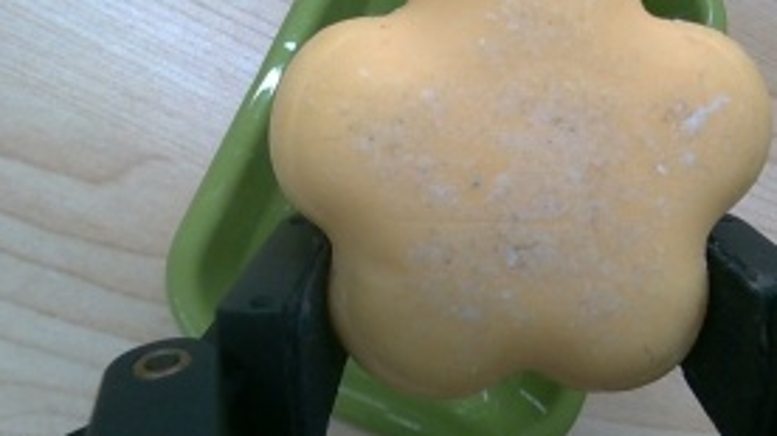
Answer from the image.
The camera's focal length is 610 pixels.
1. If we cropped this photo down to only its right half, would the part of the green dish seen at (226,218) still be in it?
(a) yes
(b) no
(b) no
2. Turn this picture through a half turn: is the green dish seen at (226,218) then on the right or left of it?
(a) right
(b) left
(a) right
